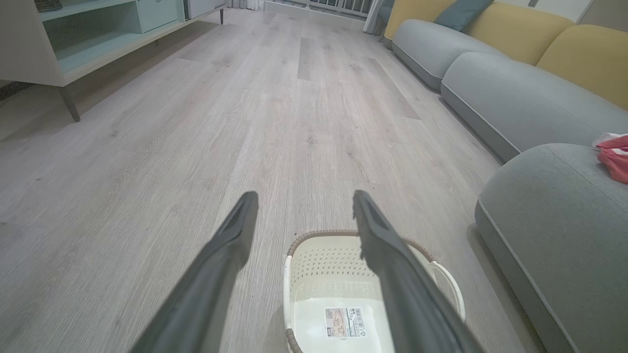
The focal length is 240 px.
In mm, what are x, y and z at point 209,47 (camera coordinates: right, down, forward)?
(-755, -895, 1754)

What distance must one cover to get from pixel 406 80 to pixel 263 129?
151.0 centimetres

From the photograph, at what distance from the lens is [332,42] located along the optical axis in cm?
262.3

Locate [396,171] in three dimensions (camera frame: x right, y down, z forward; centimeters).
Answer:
(34.1, 1.3, 95.5)

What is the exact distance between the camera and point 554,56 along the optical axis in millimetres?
1486

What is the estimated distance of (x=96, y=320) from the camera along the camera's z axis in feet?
1.42

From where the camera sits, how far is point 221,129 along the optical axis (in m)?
0.98

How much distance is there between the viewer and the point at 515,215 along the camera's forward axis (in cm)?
57.8

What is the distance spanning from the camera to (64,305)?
44.1cm

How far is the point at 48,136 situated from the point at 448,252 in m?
1.36

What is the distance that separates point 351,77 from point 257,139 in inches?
44.44

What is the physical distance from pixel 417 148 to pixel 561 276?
0.75 metres

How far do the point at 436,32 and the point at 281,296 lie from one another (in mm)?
2312

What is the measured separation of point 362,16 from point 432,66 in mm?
2481

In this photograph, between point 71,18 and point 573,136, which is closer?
point 573,136

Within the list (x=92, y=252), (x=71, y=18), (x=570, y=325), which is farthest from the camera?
(x=71, y=18)

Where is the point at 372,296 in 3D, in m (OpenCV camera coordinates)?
(0.140, 0.293, 0.542)

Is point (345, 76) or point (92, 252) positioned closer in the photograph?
point (92, 252)

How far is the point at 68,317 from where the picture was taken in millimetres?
427

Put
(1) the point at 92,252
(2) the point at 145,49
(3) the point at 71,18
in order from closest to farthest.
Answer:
1. (1) the point at 92,252
2. (3) the point at 71,18
3. (2) the point at 145,49

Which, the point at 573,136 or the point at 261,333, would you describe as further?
the point at 573,136

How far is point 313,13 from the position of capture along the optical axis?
3.55 metres

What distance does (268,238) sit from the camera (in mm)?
632
